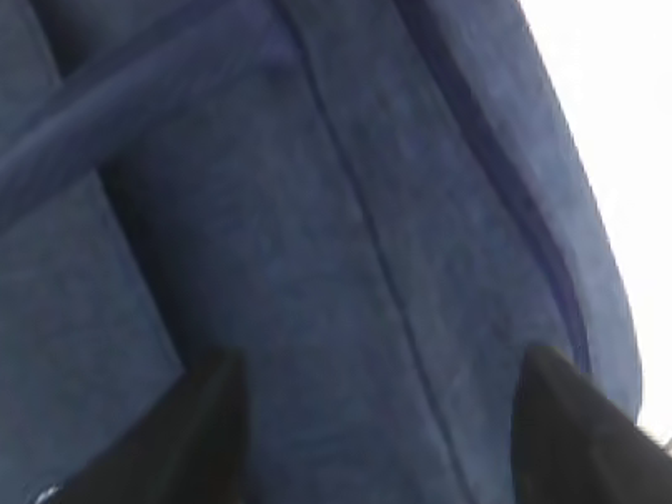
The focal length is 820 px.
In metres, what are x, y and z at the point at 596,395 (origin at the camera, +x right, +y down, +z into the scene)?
(0.032, 0.018, 0.102)

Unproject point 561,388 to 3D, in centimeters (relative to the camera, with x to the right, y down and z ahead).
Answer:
(2.8, 1.7, 10.2)

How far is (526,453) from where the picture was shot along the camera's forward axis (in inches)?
4.42

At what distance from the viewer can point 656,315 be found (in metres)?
0.515

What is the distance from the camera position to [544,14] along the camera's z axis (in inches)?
18.97

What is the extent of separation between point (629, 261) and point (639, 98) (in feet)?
0.360

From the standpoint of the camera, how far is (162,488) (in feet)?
0.270

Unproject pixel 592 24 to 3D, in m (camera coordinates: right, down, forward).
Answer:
(0.163, -0.145, 0.506)

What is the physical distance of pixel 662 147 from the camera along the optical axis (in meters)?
0.535

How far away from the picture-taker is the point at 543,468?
10.4 cm

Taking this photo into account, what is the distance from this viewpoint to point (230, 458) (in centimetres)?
10.5

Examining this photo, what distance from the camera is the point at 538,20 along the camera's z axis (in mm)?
478

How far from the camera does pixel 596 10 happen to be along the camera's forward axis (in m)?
0.509
